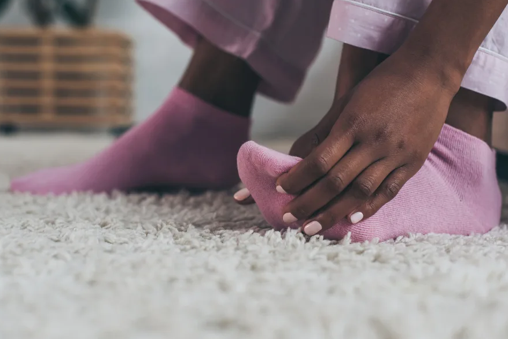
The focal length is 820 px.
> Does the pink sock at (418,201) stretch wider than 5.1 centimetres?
Yes.
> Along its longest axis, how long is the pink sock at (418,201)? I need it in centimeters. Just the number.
22.0
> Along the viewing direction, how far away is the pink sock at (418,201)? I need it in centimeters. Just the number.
71.2
